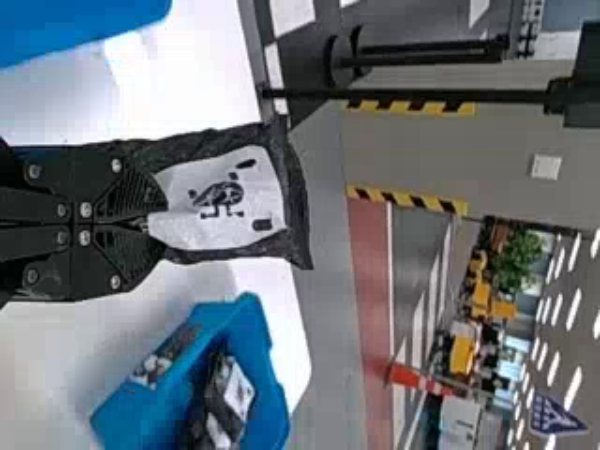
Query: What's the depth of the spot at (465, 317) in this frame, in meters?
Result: about 9.62 meters
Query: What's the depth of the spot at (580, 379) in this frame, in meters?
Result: about 6.79 meters
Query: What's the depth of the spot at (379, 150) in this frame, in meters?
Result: about 2.55 meters
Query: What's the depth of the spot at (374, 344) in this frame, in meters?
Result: about 4.29 meters
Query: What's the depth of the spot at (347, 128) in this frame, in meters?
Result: about 2.57 meters
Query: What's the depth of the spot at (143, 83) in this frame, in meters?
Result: about 0.39 meters
